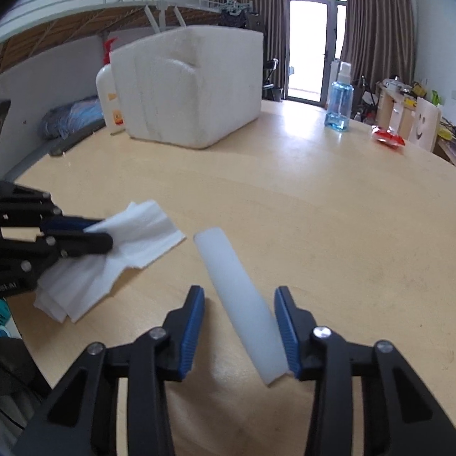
camera proximity the white foam box at (189,85) vs the soft white tube at (253,320) - The soft white tube
the soft white tube at (253,320)_width - 0.023 m
